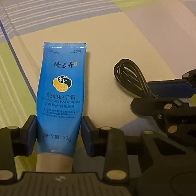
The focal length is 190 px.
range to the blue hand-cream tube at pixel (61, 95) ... 16cm
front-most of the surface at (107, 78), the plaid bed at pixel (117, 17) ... the surface at (107, 78)
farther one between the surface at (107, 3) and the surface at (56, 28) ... the surface at (107, 3)
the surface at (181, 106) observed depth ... 14cm
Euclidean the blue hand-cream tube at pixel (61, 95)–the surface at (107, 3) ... 18cm
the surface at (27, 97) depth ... 18cm
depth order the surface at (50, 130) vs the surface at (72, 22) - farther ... the surface at (72, 22)
